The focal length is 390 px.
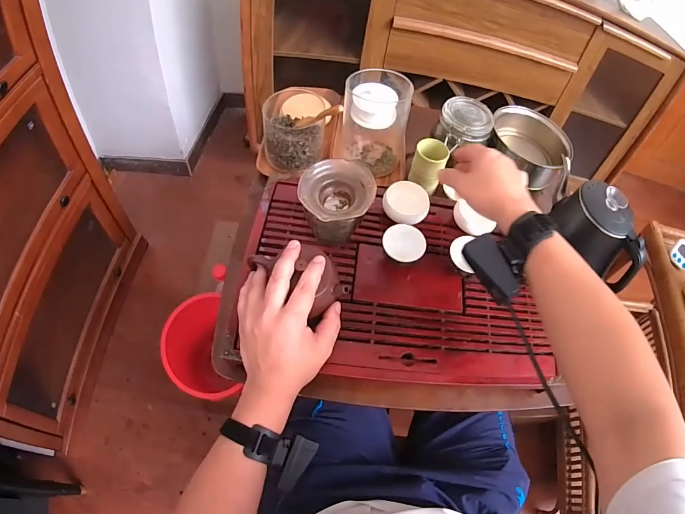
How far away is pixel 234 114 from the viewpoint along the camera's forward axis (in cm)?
156.4

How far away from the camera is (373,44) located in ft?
3.053

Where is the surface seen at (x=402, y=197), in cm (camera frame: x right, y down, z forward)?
(7.8, -7.9, 50.0)

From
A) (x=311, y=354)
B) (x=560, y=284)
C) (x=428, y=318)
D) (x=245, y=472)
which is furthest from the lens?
(x=428, y=318)

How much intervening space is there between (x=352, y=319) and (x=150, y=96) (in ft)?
3.632

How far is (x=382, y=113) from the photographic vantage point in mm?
618

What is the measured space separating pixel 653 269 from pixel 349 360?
2.196 feet

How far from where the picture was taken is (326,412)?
1.815ft

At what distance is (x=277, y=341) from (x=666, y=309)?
72.0 cm

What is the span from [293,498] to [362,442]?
0.140 meters

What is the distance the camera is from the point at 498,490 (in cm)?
43.2

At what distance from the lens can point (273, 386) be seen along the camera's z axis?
0.368m

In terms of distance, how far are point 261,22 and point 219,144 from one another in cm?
65.2

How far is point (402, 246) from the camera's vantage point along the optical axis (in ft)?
1.467

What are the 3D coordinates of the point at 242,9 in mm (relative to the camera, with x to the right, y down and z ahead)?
(-300, -666, 871)

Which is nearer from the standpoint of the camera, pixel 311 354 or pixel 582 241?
pixel 311 354

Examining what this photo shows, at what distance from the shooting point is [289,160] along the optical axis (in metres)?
0.580

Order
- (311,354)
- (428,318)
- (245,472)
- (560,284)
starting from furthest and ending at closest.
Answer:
(428,318) > (311,354) > (245,472) > (560,284)

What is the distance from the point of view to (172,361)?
716 mm

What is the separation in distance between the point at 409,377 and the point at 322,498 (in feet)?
0.722

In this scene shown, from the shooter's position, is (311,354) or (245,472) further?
(311,354)

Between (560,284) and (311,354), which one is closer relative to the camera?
(560,284)

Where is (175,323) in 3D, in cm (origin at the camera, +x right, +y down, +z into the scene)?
(-34.4, 13.4, 72.5)
